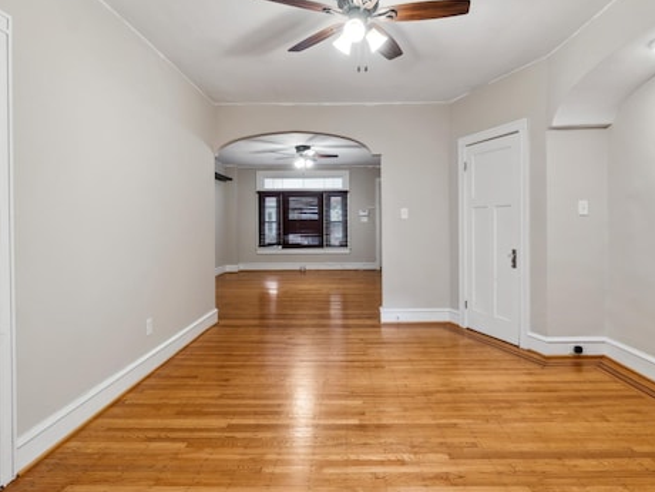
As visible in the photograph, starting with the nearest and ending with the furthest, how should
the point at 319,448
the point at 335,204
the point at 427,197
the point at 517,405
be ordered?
the point at 319,448, the point at 517,405, the point at 427,197, the point at 335,204

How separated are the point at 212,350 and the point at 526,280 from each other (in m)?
3.05

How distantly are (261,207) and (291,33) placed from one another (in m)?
7.19

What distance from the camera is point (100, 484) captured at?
195cm

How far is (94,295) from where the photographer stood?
2546 millimetres

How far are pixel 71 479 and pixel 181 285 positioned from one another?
6.62 feet

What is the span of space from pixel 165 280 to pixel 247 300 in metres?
2.87

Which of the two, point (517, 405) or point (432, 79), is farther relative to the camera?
point (432, 79)

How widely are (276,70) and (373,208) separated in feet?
21.1

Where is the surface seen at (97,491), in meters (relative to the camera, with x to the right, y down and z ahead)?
(-1.04, 1.11, 1.90)

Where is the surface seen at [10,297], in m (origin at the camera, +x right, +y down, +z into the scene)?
(-1.46, 0.23, 1.91)

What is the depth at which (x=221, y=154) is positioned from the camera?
27.0ft

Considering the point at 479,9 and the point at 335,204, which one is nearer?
the point at 479,9

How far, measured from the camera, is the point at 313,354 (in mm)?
3692

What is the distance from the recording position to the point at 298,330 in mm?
4528

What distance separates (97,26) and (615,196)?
4089mm

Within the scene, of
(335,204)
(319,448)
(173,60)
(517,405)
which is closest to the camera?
(319,448)

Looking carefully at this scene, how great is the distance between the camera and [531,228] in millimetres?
3493

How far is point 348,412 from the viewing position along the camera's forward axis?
8.38 ft

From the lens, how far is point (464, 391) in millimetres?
2810

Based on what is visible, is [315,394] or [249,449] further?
[315,394]

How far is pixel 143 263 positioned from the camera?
3131mm

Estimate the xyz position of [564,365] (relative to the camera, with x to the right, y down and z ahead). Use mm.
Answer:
(2001, 1000, 3199)
